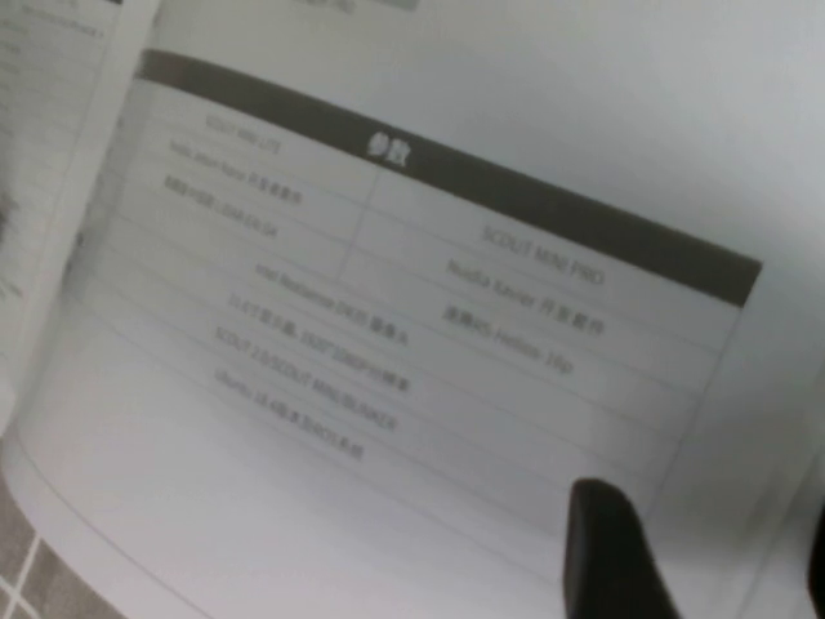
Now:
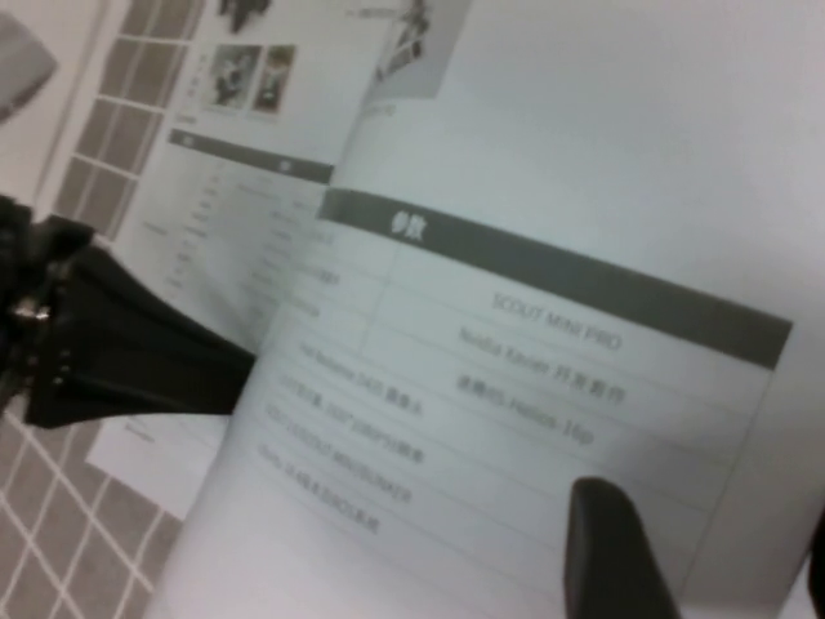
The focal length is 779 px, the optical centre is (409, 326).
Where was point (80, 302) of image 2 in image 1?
out of view
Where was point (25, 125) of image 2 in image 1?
out of view
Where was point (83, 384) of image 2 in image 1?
out of view
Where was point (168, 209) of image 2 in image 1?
out of view
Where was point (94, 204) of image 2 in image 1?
out of view
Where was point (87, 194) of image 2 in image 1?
out of view
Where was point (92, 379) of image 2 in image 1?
out of view
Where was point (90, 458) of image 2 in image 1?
out of view
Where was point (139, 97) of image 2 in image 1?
out of view
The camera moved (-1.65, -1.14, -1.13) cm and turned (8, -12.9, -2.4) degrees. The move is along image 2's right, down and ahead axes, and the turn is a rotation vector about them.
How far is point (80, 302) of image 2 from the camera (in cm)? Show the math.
Match in image 1: out of view, so can't triangulate
Estimated depth ≈ 25.3 cm
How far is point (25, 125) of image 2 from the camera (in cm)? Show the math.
Match in image 1: out of view, so can't triangulate
Estimated depth ≈ 55.6 cm
